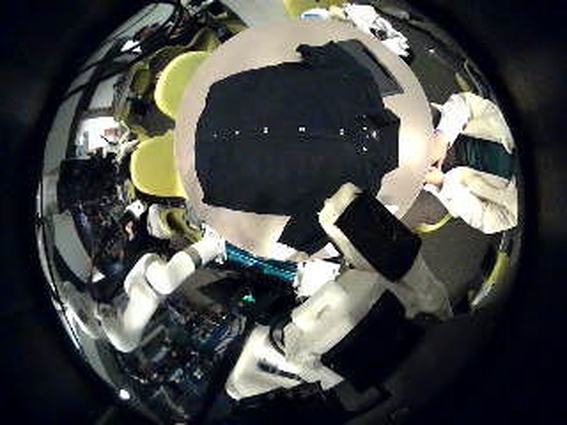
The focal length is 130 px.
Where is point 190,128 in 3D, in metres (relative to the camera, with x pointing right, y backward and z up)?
(-0.341, -0.402, 0.311)

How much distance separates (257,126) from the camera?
31.9 centimetres

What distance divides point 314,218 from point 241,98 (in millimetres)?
401

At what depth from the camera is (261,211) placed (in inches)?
14.92

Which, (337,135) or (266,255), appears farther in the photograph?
(266,255)

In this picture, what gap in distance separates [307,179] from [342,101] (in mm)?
212

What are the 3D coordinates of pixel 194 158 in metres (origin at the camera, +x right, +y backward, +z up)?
(-0.317, -0.426, 0.189)

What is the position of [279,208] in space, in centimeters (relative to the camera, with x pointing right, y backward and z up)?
(0.0, -35.8, 0.3)

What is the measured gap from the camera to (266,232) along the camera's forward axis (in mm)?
399

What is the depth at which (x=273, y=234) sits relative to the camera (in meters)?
0.39

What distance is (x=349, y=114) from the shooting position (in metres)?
0.24

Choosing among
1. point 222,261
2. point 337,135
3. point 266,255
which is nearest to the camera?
point 337,135

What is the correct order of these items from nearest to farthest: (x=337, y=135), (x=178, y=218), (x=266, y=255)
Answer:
(x=337, y=135), (x=266, y=255), (x=178, y=218)

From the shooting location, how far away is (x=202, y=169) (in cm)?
41.7

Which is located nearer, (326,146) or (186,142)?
(326,146)

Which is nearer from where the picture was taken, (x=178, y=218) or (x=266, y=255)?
(x=266, y=255)

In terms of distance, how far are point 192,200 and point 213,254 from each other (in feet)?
0.77

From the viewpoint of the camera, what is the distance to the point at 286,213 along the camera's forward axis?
0.35 meters

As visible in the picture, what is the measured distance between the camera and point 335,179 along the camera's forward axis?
29.5 cm

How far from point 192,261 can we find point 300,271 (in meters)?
0.40

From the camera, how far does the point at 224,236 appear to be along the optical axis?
0.46 meters

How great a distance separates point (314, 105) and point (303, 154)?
0.13 m

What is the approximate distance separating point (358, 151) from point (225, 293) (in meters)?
0.62
